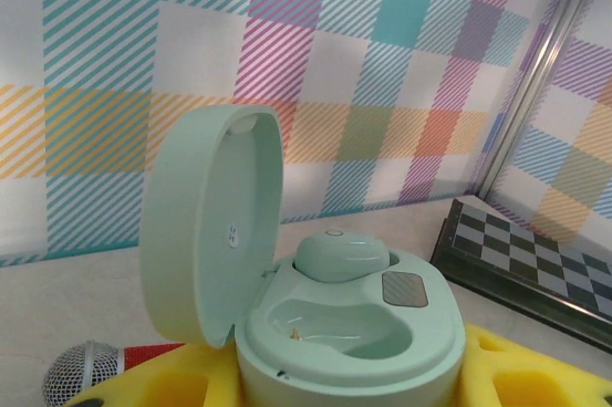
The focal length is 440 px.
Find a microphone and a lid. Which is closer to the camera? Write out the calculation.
Microphone: at (86, 364), depth ≈ 28.5 cm
Lid: at (219, 219), depth ≈ 8.1 cm
Depths: 8.1 < 28.5
Answer: lid
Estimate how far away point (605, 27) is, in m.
0.752
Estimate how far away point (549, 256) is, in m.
0.646
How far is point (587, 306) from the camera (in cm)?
54.8
